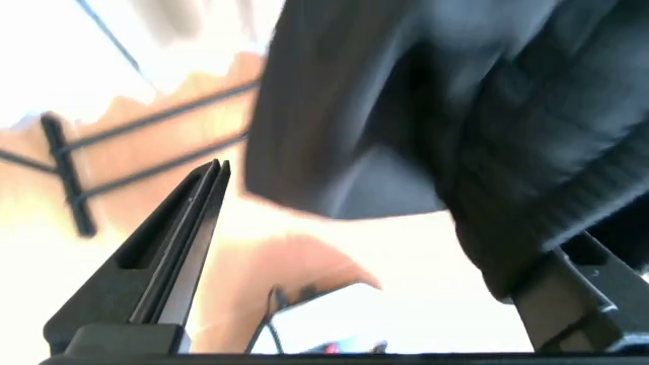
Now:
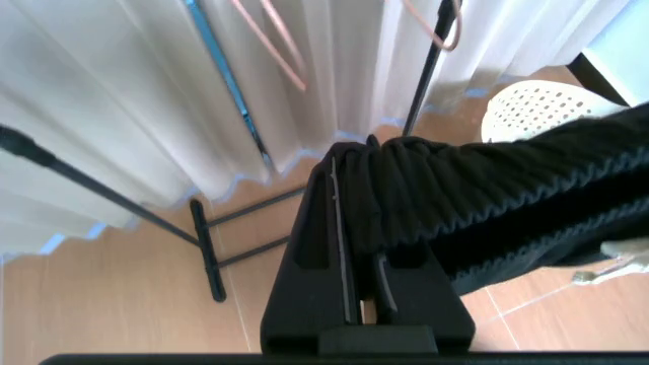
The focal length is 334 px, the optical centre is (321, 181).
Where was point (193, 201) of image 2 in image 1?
[45, 118]
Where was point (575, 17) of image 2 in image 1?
out of view
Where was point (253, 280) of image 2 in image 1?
[129, 212]
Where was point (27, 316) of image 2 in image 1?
out of view
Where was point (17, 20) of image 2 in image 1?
out of view
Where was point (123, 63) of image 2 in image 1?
out of view
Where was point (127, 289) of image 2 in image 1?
out of view
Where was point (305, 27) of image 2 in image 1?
out of view
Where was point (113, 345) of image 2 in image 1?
out of view
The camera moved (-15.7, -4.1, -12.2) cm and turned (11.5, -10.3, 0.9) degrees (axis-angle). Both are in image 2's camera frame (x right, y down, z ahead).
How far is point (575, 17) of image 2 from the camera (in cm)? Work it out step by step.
Match in image 1: out of view, so can't triangulate
Depth by eye ≈ 115.8 cm
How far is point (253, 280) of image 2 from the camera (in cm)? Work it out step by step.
Match in image 1: (129, 212)
Lens distortion: small
With the camera's turn undone = (129, 212) rotated by (-11.5, 10.3, -0.9) degrees = (198, 279)
Shift in x = 198 − 253 = -55 px
Pixels from centre = 198 − 321 = -123 px
Depth = (focal length × move right − pixels from centre × move ahead) ÷ shift = (334 × (-15.7) − (-123) × (-12.2)) ÷ (-55) = (-5243.8 − 1500.6) ÷ (-55) = -6744.4 ÷ (-55) = 122.6 cm
